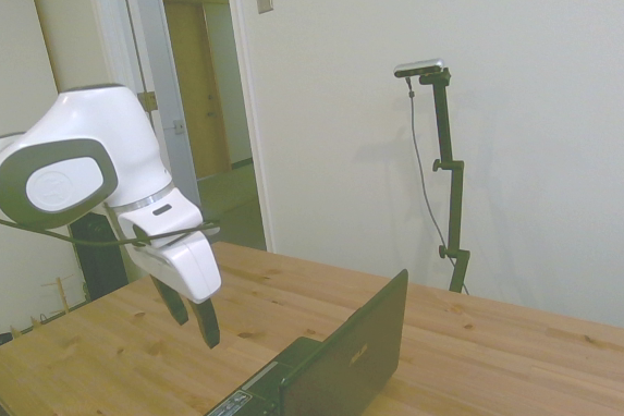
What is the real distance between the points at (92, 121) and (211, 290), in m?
0.231
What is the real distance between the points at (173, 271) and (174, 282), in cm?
2.2
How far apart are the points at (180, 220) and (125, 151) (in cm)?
9.7
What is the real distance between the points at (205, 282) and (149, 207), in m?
0.110
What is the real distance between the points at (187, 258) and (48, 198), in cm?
15.4
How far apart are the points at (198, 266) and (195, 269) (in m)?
0.005
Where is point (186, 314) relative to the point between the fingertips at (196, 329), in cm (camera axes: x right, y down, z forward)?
-2.2, -1.3, 3.2
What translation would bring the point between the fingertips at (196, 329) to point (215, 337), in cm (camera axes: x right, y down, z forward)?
3.3, -0.1, -3.6
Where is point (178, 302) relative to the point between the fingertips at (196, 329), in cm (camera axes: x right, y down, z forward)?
-3.2, -3.4, 2.0
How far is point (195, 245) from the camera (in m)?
0.489
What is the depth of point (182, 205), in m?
0.510
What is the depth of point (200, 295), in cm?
49.2
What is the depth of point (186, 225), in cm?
48.4
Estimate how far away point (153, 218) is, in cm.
49.1
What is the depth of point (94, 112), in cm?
45.5
